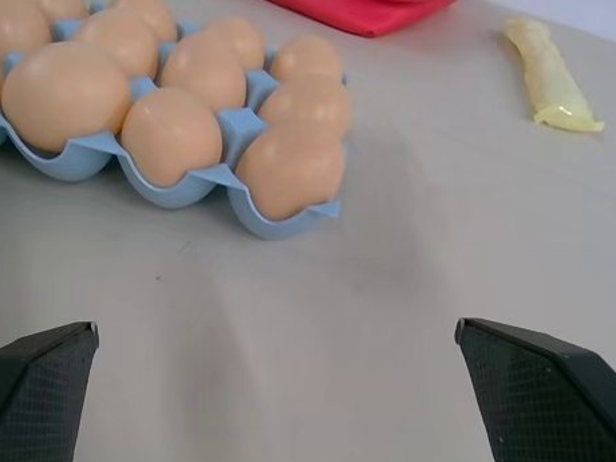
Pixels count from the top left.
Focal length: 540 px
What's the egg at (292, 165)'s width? 3.7 cm.
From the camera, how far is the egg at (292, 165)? 17.9 cm.
